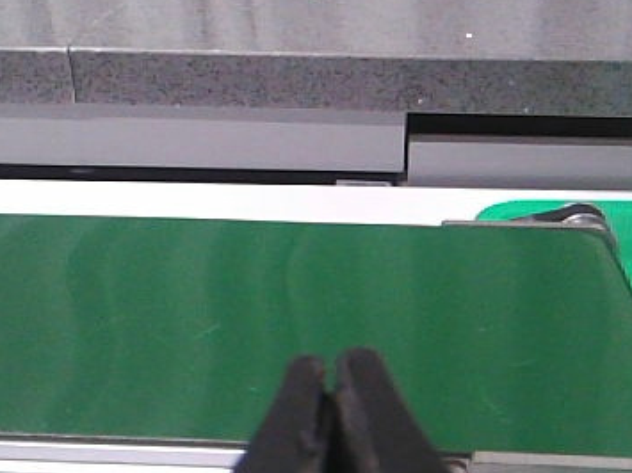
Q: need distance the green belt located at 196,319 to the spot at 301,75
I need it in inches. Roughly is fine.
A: 11 in
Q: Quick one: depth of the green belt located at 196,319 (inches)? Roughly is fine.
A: 14 in
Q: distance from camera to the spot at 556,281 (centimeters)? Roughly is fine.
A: 37 cm
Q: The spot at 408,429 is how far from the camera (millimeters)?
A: 92 mm
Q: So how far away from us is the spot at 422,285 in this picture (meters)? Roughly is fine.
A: 0.36 m
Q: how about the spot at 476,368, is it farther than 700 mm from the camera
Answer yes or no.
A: No
